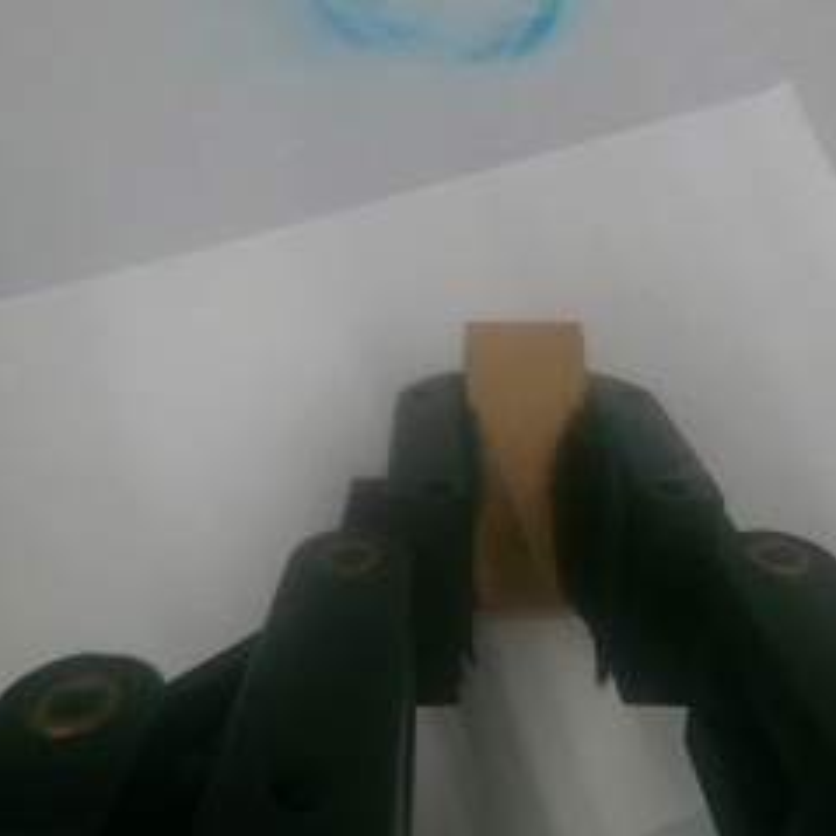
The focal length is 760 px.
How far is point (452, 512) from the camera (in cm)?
7.6
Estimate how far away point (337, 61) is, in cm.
13.5
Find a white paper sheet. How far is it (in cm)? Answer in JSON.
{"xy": [166, 393], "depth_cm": 11.5}
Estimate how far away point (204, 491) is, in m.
0.11
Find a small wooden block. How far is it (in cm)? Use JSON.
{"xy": [522, 358], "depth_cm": 9.6}
